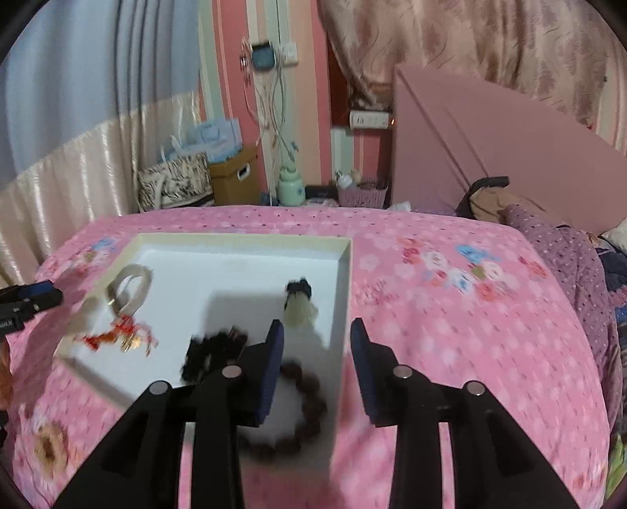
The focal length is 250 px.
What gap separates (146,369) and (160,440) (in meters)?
0.21

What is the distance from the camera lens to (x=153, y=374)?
190mm

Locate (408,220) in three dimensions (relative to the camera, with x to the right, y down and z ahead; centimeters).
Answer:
(14.3, -5.1, 35.4)

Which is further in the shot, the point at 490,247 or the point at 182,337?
the point at 490,247

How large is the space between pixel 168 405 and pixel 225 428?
0.02 meters

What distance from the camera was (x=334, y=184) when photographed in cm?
102.4

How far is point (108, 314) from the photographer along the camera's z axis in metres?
0.25

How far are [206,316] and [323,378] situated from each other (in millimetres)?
142

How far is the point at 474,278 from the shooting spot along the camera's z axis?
0.827ft

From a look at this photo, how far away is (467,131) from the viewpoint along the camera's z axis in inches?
26.76

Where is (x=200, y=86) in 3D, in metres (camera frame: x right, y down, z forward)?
(-0.485, -0.721, 0.806)

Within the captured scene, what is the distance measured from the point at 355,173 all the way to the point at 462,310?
84.5 cm

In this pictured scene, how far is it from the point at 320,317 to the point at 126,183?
668 millimetres

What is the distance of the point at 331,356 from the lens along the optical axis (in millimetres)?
206

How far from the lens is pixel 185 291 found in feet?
0.91

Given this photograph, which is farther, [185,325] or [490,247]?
[490,247]

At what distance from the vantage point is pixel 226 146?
85.1cm

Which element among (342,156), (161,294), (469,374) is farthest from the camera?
(342,156)

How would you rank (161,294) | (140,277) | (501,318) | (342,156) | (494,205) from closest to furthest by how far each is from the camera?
(501,318), (161,294), (140,277), (494,205), (342,156)

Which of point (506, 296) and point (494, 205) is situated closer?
point (506, 296)

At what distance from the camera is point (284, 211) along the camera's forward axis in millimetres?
383

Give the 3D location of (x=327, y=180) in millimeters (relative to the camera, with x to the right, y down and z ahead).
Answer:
(60, -312, 1024)

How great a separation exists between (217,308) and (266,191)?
91.3 centimetres
